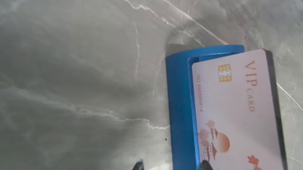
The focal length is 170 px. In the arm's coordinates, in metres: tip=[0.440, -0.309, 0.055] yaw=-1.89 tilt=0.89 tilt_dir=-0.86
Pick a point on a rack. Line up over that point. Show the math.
Rack: pixel (180, 124)
Where the gripper would land: (150, 157)
Gap right in the picture ≈ 0.018 m
Gap up in the picture ≈ 0.021 m
Picture right, in the arm's axes = (cos(yaw), sin(yaw)) = (cos(-1.89), sin(-1.89)) = (-0.314, -0.949)
Picture up, in the arm's axes = (-sin(yaw), cos(yaw)) = (0.949, -0.314)
Move = gap right · picture right + gap up · picture up = 0.018 · (-0.314, -0.949) + 0.021 · (0.949, -0.314) = (0.014, -0.024) m
New position = tip + move = (0.440, -0.309) + (0.014, -0.024) = (0.454, -0.333) m
Distance to move = √(0.014² + (-0.024)²) = 0.028 m
Lined up already (within 0.02 m)? 0.028 ≥ 0.02, so no
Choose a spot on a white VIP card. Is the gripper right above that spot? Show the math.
White VIP card: pixel (238, 124)
Where the gripper would land: (150, 157)
Gap right in the picture ≈ 0.041 m
Gap up in the picture ≈ 0.021 m
Picture right, in the arm's axes = (cos(yaw), sin(yaw)) = (cos(-1.89), sin(-1.89)) = (-0.314, -0.949)
Picture up, in the arm's axes = (-sin(yaw), cos(yaw)) = (0.949, -0.314)
Move = gap right · picture right + gap up · picture up = 0.041 · (-0.314, -0.949) + 0.021 · (0.949, -0.314) = (0.007, -0.046) m
New position = tip + move = (0.440, -0.309) + (0.007, -0.046) = (0.447, -0.355) m
Distance to move = √(0.007² + (-0.046)²) = 0.047 m
Lined up (within 0.02 m)? 0.047 ≥ 0.02, so no
